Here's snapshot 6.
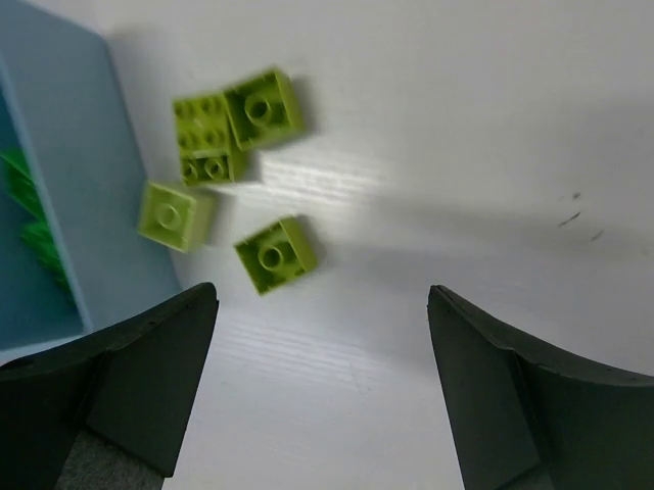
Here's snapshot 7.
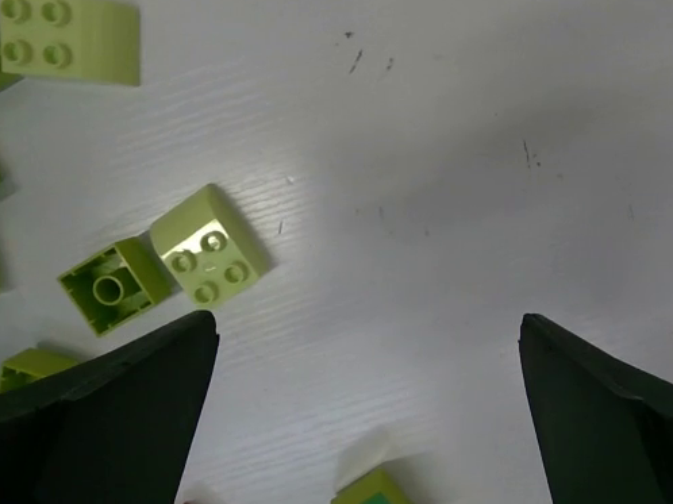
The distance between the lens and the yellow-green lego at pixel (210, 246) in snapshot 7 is 23.2 cm.
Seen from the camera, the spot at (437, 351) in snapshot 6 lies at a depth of 13.6 cm.
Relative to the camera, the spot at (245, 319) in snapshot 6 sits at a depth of 24.4 cm.
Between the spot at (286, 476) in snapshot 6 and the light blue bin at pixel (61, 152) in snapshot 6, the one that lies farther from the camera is the spot at (286, 476) in snapshot 6.
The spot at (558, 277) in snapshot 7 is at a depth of 23.9 cm.
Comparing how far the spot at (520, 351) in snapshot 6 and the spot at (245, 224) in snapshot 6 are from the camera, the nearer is the spot at (520, 351) in snapshot 6.
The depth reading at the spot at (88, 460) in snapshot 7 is 9.1 cm.
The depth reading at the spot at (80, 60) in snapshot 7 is 22.4 cm.
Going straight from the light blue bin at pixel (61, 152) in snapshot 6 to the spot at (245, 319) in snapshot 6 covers 13.0 cm.
